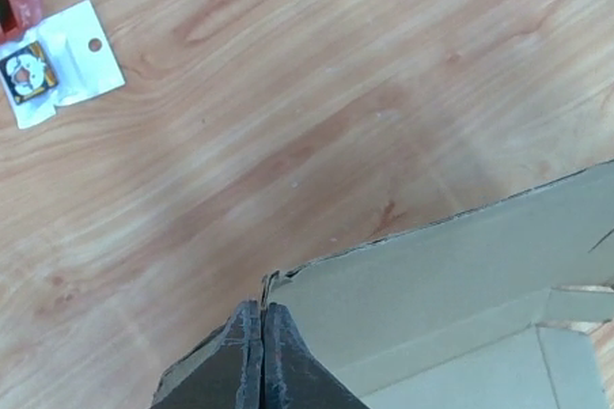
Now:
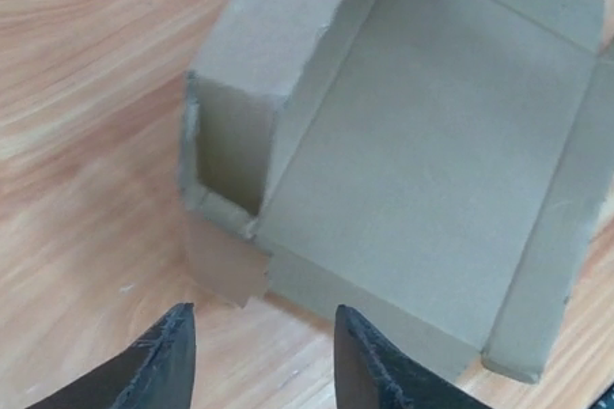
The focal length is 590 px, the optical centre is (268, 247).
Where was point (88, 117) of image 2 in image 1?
[151, 225]
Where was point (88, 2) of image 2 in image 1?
[152, 122]
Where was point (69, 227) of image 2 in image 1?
[135, 320]
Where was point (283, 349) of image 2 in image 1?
out of view
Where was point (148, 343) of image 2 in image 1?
on the gripper
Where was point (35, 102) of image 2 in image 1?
[108, 213]
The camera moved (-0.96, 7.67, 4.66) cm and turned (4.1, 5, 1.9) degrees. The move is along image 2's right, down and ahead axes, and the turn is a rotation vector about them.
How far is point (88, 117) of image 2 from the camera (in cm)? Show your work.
Match in image 1: (151, 225)
Lens distortion: small
Without the rotation = (151, 225) rotated by (-4.1, -5, -1.9) degrees = (96, 272)
Disparity in y = 272 - 117 = 155 px
Pixels from centre = 272 - 247 = 25 px
Depth = (focal length × move down - pixels from centre × move ahead) / disparity = (590 × 7.67 - 25 × 4.66) / 155 = (4525.3 - 116.5) / 155 = 4408.8 / 155 = 28.4 cm
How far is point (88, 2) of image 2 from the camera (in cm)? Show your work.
Match in image 1: (152, 122)
Lens distortion: small
Without the rotation = (152, 122) rotated by (-4.1, -5, -1.9) degrees = (96, 168)
Disparity in y = 168 - 2 = 166 px
Pixels from centre = 168 - 247 = -79 px
Depth = (focal length × move down - pixels from centre × move ahead) / disparity = (590 × 7.67 - (-79) × 4.66) / 166 = (4525.3 - (-368.14)) / 166 = 4893.44 / 166 = 29.5 cm
